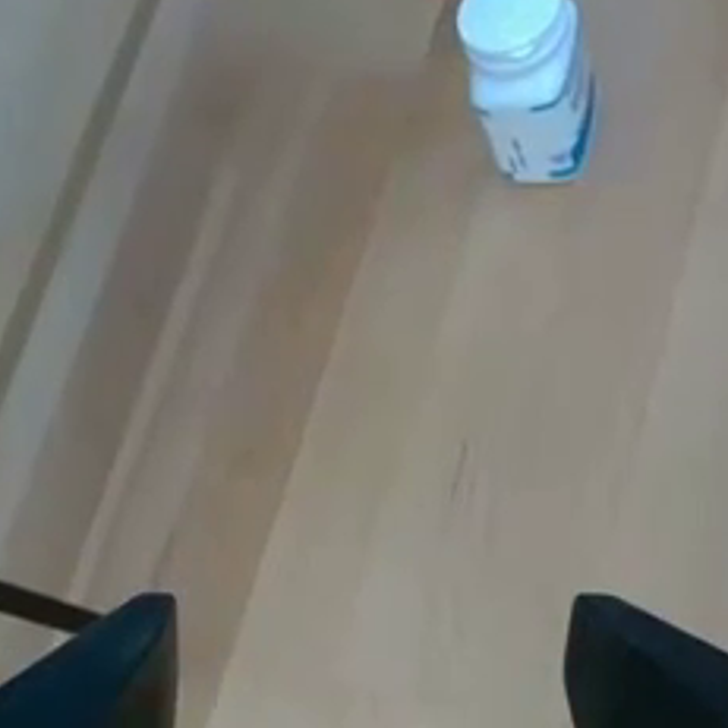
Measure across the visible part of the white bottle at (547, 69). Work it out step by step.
Real size ≈ 4.8 cm
Endpoints: (472, 88), (589, 60)
Size in the image = √((589 - 472)² + (88 - 60)²) = 120 px
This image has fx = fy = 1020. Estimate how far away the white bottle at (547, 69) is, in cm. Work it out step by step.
Depth = focal length × real size / size in the image = 1020 × 4.8 / 120 = 40.8 cm
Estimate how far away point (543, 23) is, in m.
0.367
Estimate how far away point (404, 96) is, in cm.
48.9
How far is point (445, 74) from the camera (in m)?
0.483
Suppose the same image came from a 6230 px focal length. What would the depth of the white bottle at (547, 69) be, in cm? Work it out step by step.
Depth = focal length × real size / size in the image = 6230 × 4.8 / 120 = 249.2 cm
